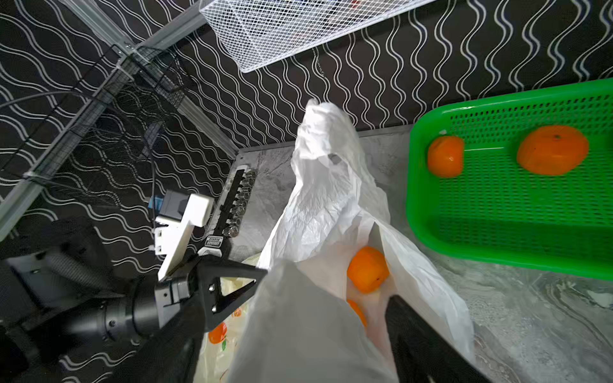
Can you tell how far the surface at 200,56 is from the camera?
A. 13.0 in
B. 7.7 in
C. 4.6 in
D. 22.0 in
D. 22.0 in
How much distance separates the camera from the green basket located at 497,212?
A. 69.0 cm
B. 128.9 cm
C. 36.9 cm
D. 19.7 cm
C. 36.9 cm
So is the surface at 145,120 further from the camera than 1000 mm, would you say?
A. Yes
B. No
B. No
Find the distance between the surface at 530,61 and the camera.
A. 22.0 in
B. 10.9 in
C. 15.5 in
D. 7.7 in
C. 15.5 in
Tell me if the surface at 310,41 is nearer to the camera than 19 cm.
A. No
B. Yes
A. No
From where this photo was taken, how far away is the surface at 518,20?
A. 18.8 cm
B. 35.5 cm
B. 35.5 cm
